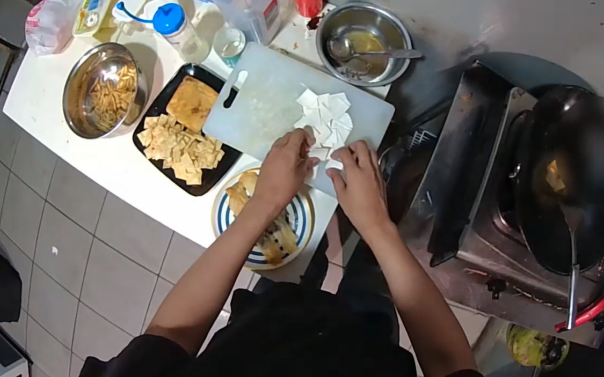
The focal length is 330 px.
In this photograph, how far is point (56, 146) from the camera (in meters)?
0.663

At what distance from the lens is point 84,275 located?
136.9 centimetres

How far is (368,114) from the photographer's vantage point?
553mm

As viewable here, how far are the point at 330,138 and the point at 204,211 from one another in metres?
0.292

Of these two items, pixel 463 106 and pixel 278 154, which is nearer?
pixel 278 154

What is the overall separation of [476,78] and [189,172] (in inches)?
26.62

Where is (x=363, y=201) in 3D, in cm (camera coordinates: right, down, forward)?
(9.0, 2.0, 47.8)

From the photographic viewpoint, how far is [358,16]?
55.6 centimetres

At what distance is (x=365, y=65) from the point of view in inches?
25.46

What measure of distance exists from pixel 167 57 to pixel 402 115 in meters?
0.838

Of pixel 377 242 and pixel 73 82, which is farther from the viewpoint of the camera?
pixel 73 82

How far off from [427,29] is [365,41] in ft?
0.445

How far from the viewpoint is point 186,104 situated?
0.642 m

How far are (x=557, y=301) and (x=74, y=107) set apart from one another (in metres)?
1.174

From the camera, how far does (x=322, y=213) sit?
657 mm

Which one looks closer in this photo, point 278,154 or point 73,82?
point 278,154

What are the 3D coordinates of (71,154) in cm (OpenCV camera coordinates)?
(-56.8, -7.1, 66.9)

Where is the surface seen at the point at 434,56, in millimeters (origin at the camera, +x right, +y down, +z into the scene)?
(311, -304, 688)

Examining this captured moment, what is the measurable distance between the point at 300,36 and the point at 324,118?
229 mm

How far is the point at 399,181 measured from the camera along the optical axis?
3.572ft

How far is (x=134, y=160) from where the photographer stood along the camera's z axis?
66.5 centimetres
